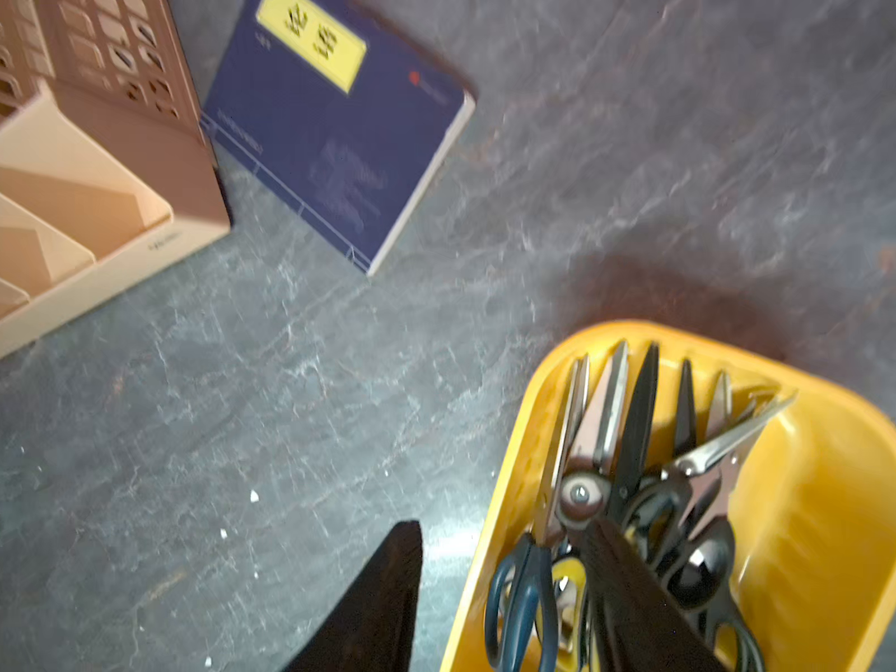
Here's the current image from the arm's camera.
Q1. Would lifting the piled scissors straight up in the picture leave it on the right side of the image?
A1. yes

Q2. If a right-to-left scan line sweeps across the photo, does it pass the gripper after or before the piled scissors?
A2. after

